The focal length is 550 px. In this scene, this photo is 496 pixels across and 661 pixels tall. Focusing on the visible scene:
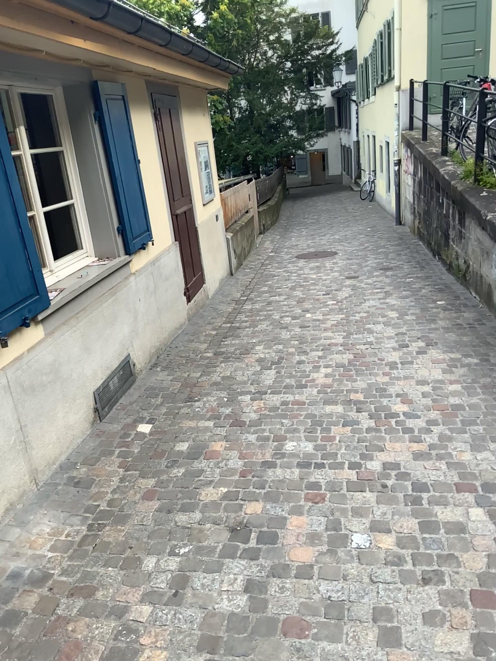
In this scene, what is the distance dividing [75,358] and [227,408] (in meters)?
1.05

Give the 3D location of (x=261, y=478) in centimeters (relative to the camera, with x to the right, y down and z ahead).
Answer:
(7, 80, 284)

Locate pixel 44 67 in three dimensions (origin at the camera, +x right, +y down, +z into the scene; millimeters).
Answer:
(-1322, -1670, 3578)

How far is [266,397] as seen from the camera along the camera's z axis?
3822mm

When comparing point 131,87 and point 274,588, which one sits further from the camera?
point 131,87

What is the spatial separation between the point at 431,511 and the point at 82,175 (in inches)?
125

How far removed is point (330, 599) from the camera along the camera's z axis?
6.57 ft

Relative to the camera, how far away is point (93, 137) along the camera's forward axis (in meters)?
3.95

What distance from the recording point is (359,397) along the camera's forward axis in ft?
12.0

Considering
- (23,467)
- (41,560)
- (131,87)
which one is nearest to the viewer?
(41,560)

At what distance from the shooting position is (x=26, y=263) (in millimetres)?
2857

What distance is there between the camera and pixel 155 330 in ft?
15.8

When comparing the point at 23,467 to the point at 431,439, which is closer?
the point at 23,467

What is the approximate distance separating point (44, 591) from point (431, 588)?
4.92ft

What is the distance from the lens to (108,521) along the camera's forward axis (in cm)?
260

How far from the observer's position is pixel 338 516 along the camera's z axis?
2461 millimetres

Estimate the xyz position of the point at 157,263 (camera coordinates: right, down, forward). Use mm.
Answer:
(-812, -545, 4996)

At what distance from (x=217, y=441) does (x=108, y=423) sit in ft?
2.68

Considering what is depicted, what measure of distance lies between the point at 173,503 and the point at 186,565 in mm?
465

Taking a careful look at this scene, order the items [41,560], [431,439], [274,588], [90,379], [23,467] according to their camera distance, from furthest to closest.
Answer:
[90,379], [431,439], [23,467], [41,560], [274,588]

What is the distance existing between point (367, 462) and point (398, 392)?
0.92m

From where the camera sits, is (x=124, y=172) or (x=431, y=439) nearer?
(x=431, y=439)

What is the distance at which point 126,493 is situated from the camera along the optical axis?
2822 mm
